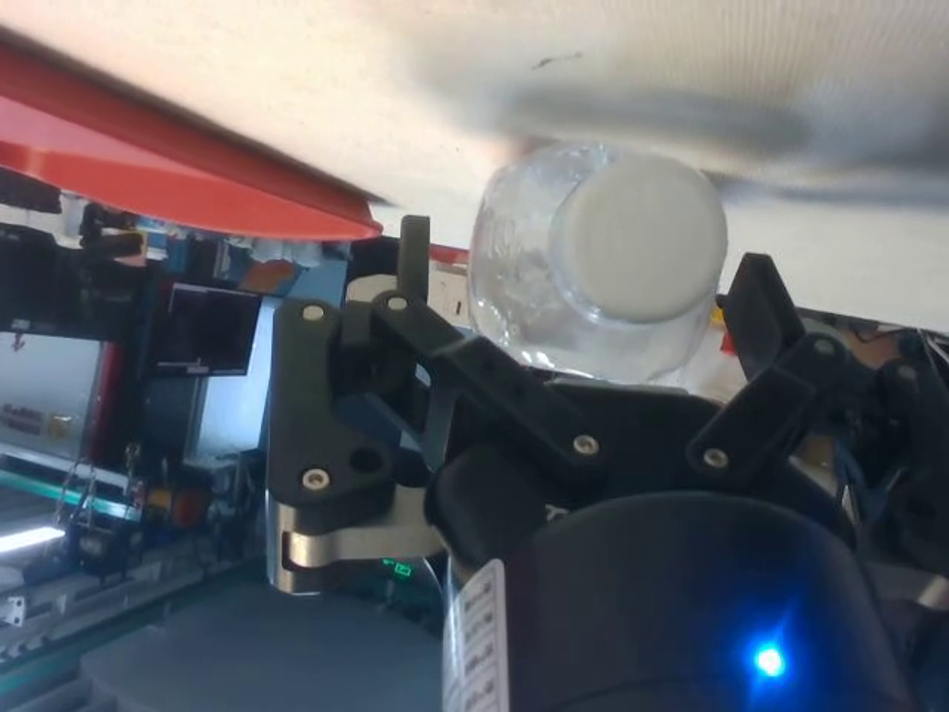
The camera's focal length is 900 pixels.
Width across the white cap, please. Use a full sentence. Side to side, the width of the white cap is about 3.1 centimeters.
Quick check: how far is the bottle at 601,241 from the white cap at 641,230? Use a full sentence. Between the bottle at 601,241 and the white cap at 641,230, the distance is 0.8 centimeters.
